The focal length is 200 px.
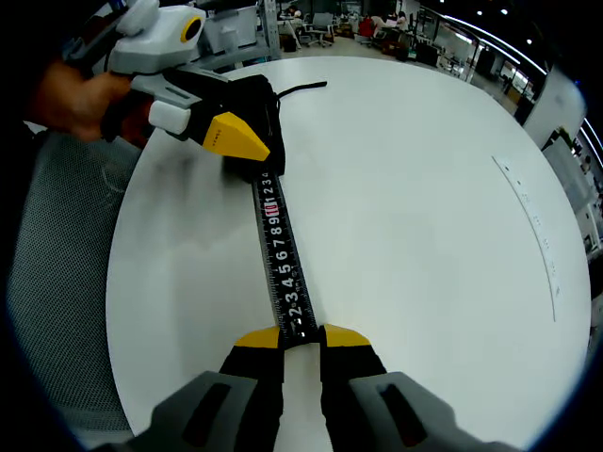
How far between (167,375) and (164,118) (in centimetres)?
20.2

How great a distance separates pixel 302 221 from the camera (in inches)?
6.26

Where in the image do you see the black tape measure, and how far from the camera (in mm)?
[259,107], 133 mm

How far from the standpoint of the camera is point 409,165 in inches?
7.24

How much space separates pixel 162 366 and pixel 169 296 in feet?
0.216

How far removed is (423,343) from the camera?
0.112m

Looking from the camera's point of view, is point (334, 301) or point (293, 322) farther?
point (334, 301)

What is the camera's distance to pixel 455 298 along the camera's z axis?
12.4 centimetres

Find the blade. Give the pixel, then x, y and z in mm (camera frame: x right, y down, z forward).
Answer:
(281,255), at (-15, 15, 131)

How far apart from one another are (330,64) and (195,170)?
0.399m

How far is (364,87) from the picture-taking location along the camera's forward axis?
0.273 m

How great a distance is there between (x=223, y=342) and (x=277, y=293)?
59mm

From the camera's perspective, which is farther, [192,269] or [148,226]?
[148,226]

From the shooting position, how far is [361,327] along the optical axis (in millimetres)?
122

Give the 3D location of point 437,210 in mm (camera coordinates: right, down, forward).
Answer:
(127, -22, 159)

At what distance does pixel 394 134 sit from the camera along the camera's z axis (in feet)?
0.683

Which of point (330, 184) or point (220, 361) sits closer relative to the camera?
point (220, 361)

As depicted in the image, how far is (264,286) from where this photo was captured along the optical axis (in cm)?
13.8

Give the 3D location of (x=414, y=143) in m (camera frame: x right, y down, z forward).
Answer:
(0.135, -0.110, 0.201)
